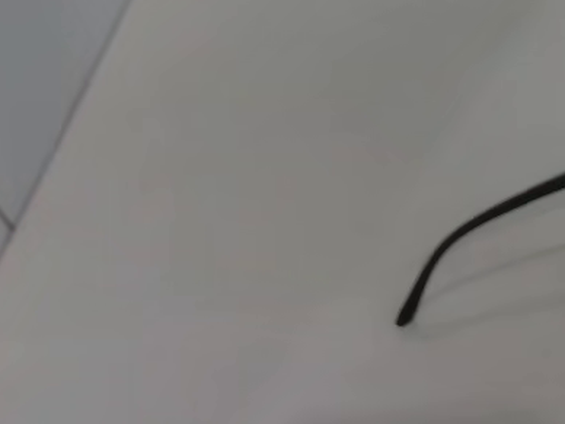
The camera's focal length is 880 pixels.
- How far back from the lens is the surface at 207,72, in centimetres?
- 53.2 cm.
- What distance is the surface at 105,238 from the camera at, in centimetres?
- 45.5 cm.
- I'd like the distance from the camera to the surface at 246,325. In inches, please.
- 15.1 in.
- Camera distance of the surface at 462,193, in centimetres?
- 39.8 cm.
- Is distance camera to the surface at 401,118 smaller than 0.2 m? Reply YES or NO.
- NO.
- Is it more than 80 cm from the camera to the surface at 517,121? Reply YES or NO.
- NO.
